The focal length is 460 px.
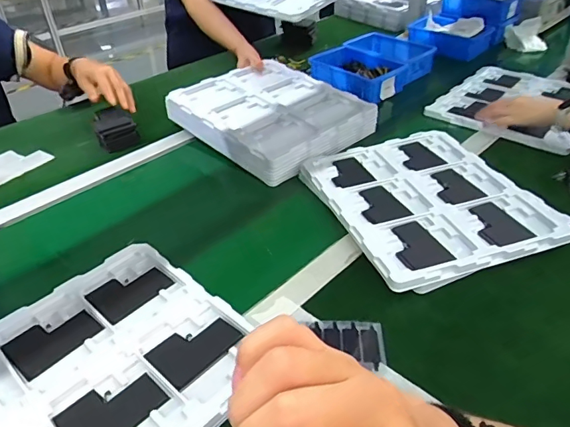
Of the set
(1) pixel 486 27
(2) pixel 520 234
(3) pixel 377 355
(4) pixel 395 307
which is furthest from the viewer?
(1) pixel 486 27

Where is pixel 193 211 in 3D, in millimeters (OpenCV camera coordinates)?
(-206, -5, 1046)

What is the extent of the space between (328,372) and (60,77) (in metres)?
1.125

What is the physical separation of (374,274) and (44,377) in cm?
39.3

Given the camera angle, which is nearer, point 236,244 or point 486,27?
point 236,244

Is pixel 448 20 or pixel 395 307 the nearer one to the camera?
pixel 395 307

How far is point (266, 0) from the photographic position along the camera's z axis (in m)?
1.047

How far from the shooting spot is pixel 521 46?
1208 mm

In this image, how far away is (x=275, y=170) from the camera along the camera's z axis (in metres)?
0.769

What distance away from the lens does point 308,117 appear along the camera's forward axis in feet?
2.842

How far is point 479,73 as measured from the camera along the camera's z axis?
1.069 m

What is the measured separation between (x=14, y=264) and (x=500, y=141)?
112.1cm

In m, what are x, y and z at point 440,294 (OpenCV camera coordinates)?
(0.188, 0.098, 0.558)

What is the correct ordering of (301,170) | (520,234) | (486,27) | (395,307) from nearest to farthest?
1. (395,307)
2. (520,234)
3. (301,170)
4. (486,27)

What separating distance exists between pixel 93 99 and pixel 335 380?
0.873 metres

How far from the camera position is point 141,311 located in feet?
1.843

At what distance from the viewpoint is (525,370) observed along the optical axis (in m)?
0.499

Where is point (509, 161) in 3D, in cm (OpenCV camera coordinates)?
(43.3, -10.1, 89.5)

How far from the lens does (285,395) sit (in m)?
0.160

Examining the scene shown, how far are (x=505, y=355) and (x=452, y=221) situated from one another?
20.7 centimetres

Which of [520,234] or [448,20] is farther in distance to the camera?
[448,20]

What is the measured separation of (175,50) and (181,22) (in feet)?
0.319

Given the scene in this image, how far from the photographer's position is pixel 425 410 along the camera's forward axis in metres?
0.259
